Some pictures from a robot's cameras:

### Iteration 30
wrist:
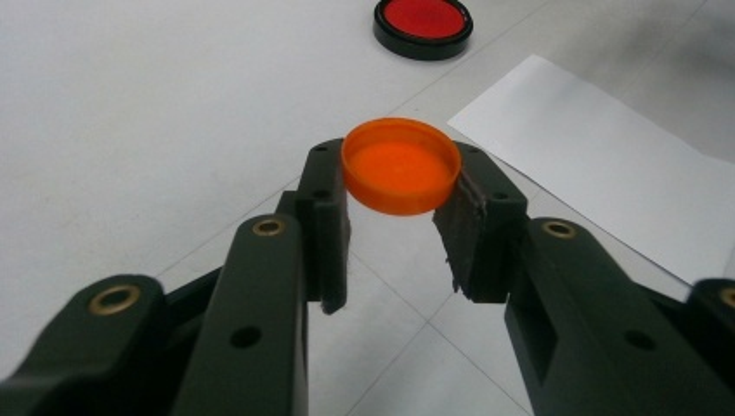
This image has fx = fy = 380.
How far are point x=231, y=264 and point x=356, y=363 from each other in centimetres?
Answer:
9.5

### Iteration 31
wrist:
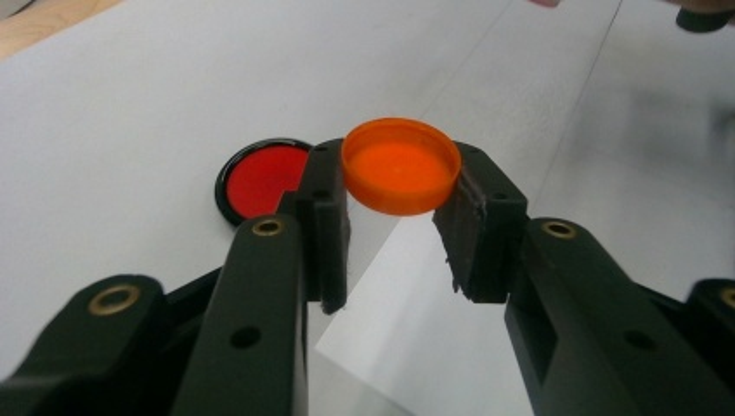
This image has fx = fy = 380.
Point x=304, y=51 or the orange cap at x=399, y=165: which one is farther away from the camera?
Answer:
point x=304, y=51
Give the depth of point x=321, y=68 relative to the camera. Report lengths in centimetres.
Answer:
29.6
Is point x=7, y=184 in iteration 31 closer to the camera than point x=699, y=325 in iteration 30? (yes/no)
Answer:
No.
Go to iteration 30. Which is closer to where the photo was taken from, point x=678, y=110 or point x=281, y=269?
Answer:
point x=281, y=269

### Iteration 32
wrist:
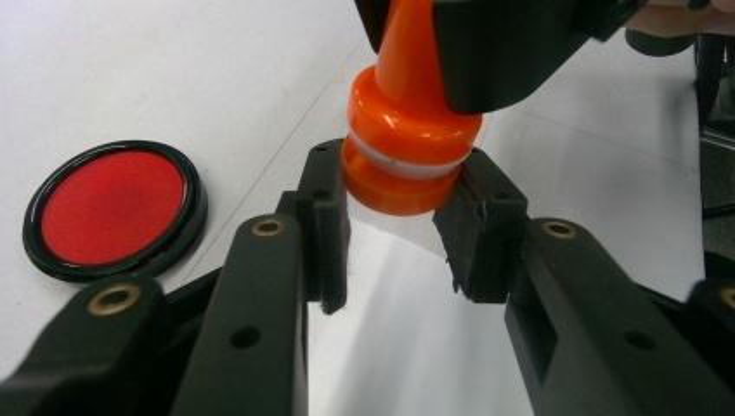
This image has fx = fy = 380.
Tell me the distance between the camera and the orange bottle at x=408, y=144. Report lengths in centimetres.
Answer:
6.9

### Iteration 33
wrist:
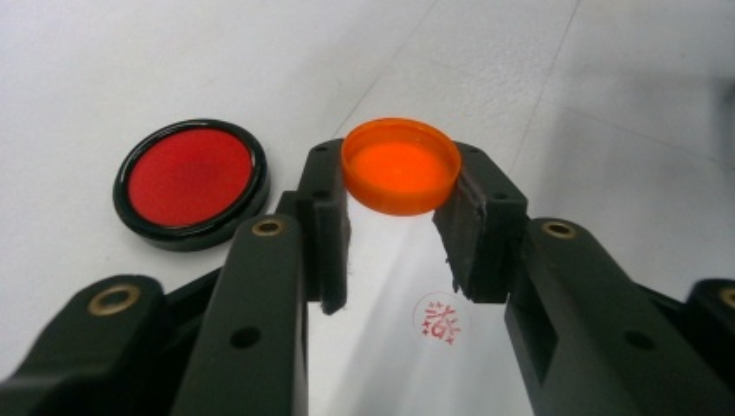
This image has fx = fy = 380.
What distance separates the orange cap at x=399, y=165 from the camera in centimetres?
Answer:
8.1
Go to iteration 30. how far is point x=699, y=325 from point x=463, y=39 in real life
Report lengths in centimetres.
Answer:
23.1
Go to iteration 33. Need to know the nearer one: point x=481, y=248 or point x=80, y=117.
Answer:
point x=481, y=248
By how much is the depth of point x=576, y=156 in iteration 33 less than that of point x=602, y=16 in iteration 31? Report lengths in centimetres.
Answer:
16.5
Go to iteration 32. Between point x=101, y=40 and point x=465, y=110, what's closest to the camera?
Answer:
point x=465, y=110
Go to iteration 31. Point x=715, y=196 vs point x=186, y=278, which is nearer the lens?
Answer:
point x=186, y=278
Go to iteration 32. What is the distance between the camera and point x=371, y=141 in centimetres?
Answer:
6.7
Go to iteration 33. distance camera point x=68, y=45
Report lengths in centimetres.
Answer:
24.0
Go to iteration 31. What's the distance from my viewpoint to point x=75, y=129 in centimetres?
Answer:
24.8
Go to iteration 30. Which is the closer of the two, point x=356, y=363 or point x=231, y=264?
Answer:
point x=231, y=264
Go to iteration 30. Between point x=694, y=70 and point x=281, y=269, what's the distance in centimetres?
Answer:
34.4
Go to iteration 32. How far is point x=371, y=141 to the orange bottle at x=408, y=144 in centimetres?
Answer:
0.7
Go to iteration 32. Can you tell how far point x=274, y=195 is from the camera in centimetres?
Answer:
17.8
